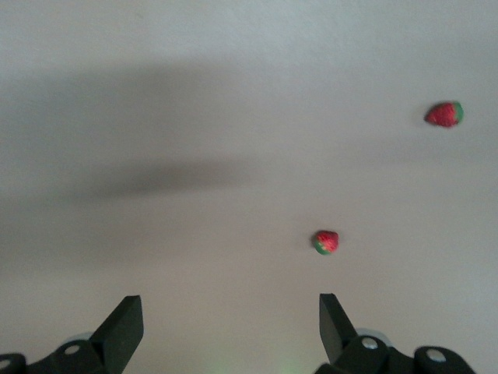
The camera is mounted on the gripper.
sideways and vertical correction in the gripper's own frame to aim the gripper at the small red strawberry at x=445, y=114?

Right by 9.9 in / up by 4.9 in.

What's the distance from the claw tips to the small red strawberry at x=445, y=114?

13.9 in.

